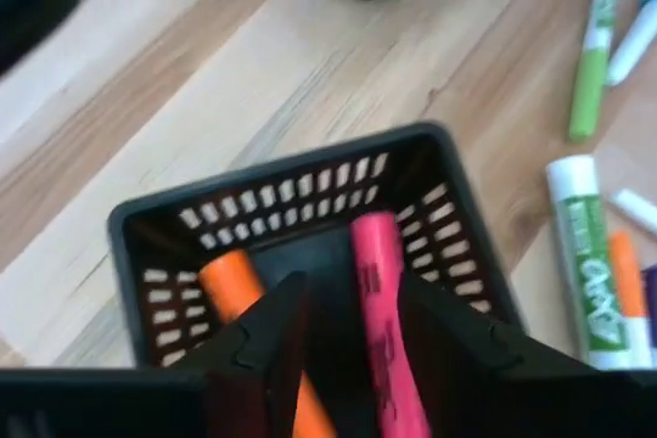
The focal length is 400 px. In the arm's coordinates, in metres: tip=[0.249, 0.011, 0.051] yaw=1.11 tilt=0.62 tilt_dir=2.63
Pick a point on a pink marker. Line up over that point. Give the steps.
Pink marker: at (380, 319)
Going straight down, the gripper lands at: (338, 306)
Gap right in the picture ≈ 0.012 m
Gap up in the picture ≈ -0.006 m
Picture right, in the arm's axes = (cos(yaw), sin(yaw)) = (cos(1.11), sin(1.11)) = (0.445, 0.896)
Picture up, in the arm's axes = (-sin(yaw), cos(yaw)) = (-0.896, 0.445)
Move = gap right * picture right + gap up * picture up = 0.012 * (0.445, 0.896) + (-0.006) * (-0.896, 0.445) = (0.011, 0.008) m
Target = tip + move = (0.249, 0.011) + (0.011, 0.008) = (0.260, 0.019) m
Length of the move = sqrt(0.011^2 + 0.008^2) = 0.014 m
Lined up before moving (within 0.02 m)? 0.014 < 0.02, so yes
